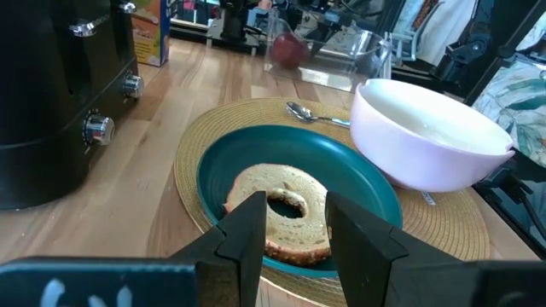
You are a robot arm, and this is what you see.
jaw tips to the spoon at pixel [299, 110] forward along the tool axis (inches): 13.6
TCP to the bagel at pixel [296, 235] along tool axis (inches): 3.6
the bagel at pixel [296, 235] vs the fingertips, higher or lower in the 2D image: lower
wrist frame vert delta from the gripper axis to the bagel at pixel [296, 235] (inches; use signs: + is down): +3.2
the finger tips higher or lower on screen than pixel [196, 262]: higher
